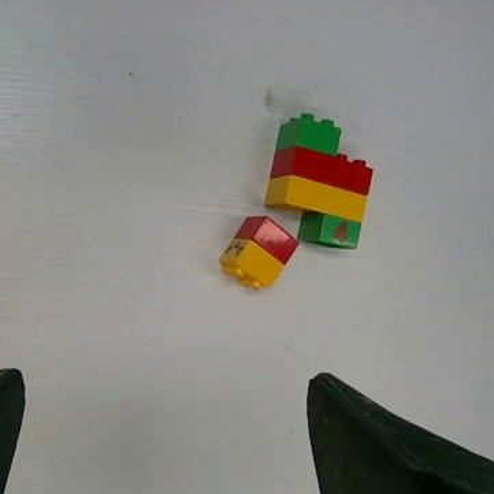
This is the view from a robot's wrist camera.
Q: Counting everything to the gripper's left as seen by the camera, is the green lego seen at (318, 230) one of the things counted?
A: no
Q: Suppose the picture were reflected as in a mirror. Where would the green lego seen at (318, 230) sit relative to the gripper, left or right?
A: left
